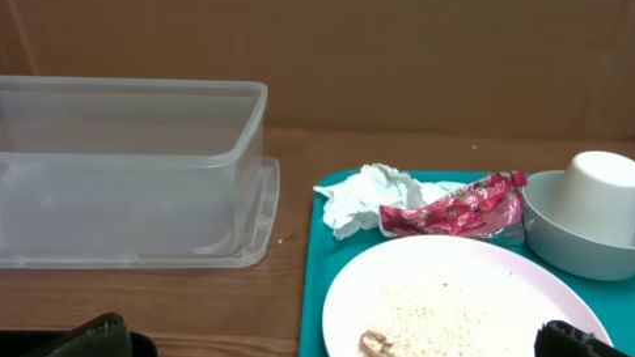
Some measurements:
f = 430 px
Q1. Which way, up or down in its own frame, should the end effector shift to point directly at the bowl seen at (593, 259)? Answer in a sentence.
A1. For pointing at the bowl seen at (593, 259), the required vertical shift in the gripper's own frame is down.

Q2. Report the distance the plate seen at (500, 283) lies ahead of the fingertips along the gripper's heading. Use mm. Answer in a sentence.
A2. The fingertips would draw level with the plate seen at (500, 283) after a forward move of 194 millimeters.

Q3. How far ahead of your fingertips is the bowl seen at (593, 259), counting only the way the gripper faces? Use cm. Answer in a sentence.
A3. Ignoring sideways offset, the bowl seen at (593, 259) is ahead of the fingertips along the tool axis by 20.2 centimeters.

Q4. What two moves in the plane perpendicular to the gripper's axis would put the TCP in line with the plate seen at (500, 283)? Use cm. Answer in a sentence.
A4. The alignment correction needed for the plate seen at (500, 283) in gripper coordinates is 13.0 centimeters right and 14.1 centimeters down.

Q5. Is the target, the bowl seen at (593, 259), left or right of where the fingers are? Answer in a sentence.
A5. The lateral correction needed for the bowl seen at (593, 259) is to the right.

